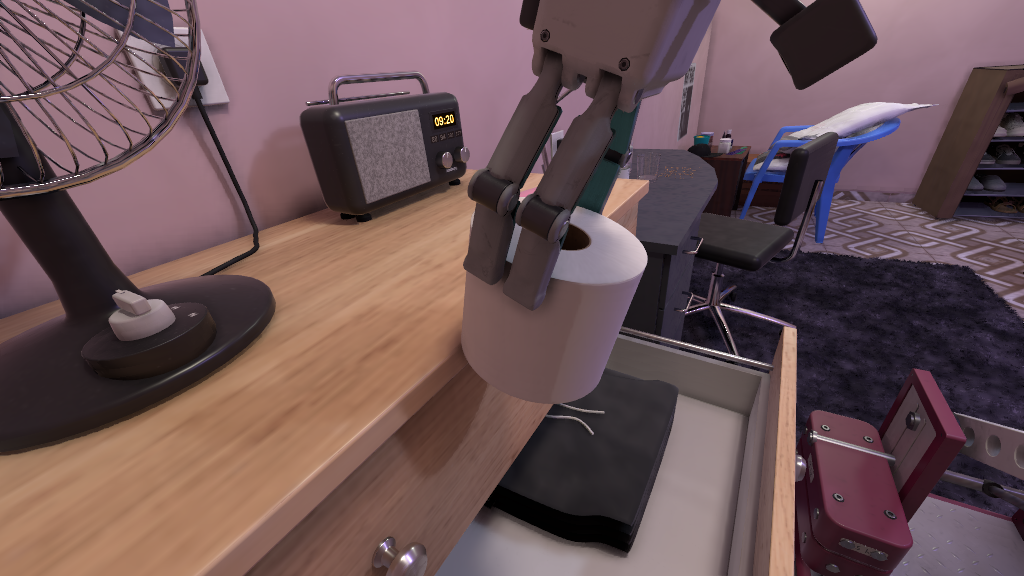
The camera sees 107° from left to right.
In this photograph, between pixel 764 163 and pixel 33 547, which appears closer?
pixel 33 547

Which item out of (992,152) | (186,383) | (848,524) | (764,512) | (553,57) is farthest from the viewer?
(992,152)

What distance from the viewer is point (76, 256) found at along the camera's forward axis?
269 mm

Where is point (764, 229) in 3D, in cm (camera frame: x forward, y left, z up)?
(156.8, -102.5, 23.8)

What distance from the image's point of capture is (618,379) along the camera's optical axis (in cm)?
67.8

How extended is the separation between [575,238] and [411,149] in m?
0.430

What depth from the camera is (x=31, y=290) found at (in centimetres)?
40.8

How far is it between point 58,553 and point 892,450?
1.159m

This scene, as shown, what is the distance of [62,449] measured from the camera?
0.748 feet

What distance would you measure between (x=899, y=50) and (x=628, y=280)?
3953mm

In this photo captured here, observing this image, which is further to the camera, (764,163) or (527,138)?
(764,163)

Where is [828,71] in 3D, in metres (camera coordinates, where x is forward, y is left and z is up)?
(0.135, -0.110, 0.075)

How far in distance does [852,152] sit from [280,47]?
2.992 m

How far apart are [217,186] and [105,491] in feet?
1.478

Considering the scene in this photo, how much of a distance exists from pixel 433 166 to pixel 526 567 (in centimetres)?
59.8

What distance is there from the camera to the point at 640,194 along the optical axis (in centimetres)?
61.4

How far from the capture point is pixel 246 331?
0.303m

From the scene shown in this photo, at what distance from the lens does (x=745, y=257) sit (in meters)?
1.388

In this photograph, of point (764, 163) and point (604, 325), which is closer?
point (604, 325)

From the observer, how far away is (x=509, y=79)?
1022 millimetres

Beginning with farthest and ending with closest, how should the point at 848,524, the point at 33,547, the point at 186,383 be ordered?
the point at 848,524, the point at 186,383, the point at 33,547

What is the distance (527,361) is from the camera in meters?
0.232

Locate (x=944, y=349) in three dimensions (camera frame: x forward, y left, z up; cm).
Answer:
(155.7, -174.4, -24.8)
